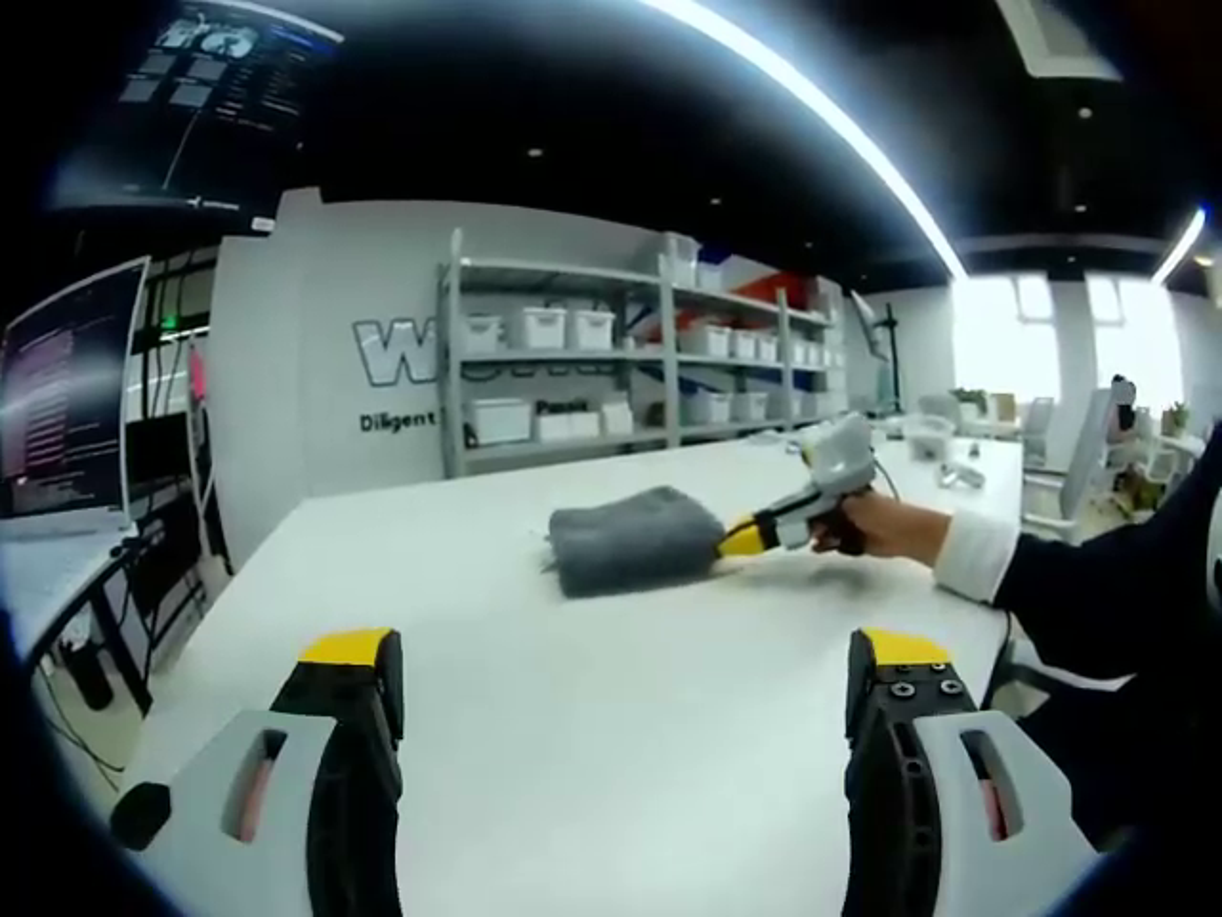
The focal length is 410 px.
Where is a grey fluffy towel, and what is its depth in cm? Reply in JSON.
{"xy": [646, 539], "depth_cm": 42.6}
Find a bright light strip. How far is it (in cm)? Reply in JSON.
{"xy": [871, 153], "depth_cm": 164.8}
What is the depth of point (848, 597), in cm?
33.4
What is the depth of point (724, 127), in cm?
196.6
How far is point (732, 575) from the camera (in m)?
0.420
